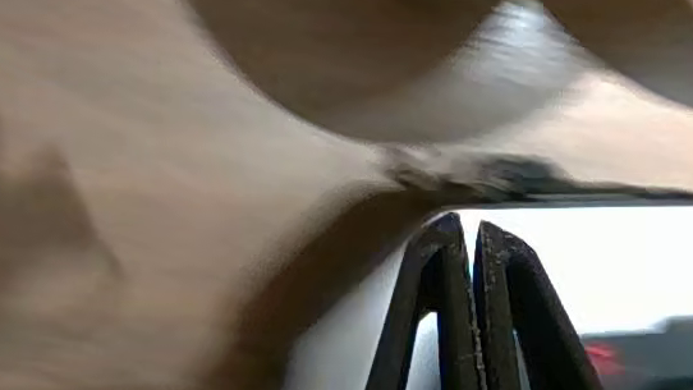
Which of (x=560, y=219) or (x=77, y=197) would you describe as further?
(x=77, y=197)

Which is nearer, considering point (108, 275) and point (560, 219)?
point (560, 219)

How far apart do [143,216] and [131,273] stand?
0.062 m

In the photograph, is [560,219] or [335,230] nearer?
[560,219]

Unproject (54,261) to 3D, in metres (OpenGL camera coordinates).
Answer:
(-0.300, -0.070, -0.881)

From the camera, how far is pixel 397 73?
0.883 meters

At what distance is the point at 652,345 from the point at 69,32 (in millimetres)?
616

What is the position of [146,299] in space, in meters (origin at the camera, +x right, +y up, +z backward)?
(-0.212, -0.113, -0.899)

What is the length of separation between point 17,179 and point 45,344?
17.6 cm

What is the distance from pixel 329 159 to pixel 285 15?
150 mm

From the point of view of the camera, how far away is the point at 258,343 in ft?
3.028

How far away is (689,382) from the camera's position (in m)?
0.689

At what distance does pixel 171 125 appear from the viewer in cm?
87.0

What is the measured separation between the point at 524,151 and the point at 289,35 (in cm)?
28.0

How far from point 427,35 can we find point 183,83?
0.830 ft

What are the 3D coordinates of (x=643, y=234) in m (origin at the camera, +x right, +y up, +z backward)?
(0.233, -0.031, -0.640)

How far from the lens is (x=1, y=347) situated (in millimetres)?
889

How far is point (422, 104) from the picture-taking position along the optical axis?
0.892 meters

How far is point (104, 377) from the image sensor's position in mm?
908

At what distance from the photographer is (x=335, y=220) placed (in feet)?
2.977

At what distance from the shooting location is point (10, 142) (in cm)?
85.5
